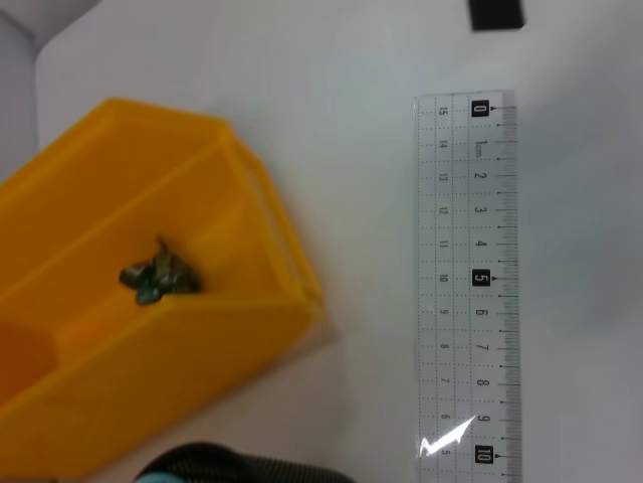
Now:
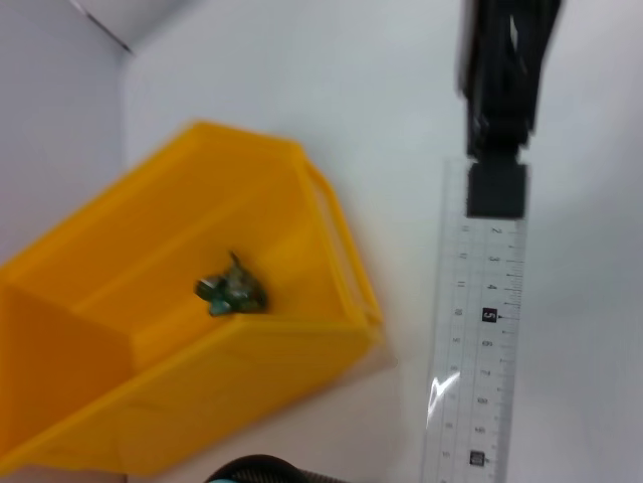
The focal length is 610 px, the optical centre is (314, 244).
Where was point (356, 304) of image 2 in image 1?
[292, 278]
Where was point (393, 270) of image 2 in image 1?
[329, 244]
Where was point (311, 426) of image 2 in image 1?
[253, 411]
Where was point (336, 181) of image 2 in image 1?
[266, 158]
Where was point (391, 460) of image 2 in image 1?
[337, 438]
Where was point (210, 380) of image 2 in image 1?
[139, 370]
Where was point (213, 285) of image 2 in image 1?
[139, 271]
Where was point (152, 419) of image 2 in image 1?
[78, 417]
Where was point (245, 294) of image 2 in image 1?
[174, 278]
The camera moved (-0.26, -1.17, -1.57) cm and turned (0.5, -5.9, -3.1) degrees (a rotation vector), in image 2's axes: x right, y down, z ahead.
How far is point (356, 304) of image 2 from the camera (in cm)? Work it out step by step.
In image 1: (292, 278)
Lens distortion: small
With the camera's turn undone = (292, 278) rotated by (-0.5, 5.9, 3.1) degrees = (353, 284)
Parallax in y = 284 − 304 = -20 px
Pixels from centre = 284 − 244 = 40 px
Depth = (focal length × move down − pixels from centre × move ahead) / parallax = (610 × (-1.17) − 40 × (-1.57)) / (-20) = (-713.7 − (-62.8)) / (-20) = -650.9 / (-20) = 32.5 cm
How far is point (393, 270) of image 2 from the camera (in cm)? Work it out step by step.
In image 1: (329, 244)
Lens distortion: small
With the camera's turn undone = (329, 244) rotated by (-0.5, 5.9, 3.1) degrees = (392, 252)
Parallax in y = 252 − 270 = -18 px
Pixels from centre = 252 − 244 = 8 px
Depth = (focal length × move down − pixels from centre × move ahead) / parallax = (610 × (-1.17) − 8 × (-1.57)) / (-18) = (-713.7 − (-12.56)) / (-18) = -701.14 / (-18) = 39.0 cm
